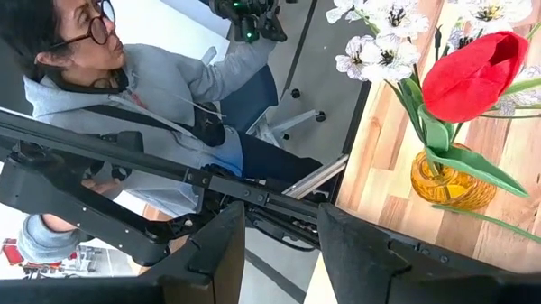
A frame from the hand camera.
**Question:** need to line the fingers up with the red tulip near <473, 73>, which way, left or right?
**Answer:** From what I can see, right.

**Question:** How far in front of the tool tip does the red tulip near <473, 73> sit along the gripper's axis, ignoring sideways offset? Measure in cm. A rough figure will do.
**Answer:** 2 centimeters ahead.

**Question:** tell me up or down in the wrist image to point at the red tulip near <473, 73>
**Answer:** Up, in the camera frame.

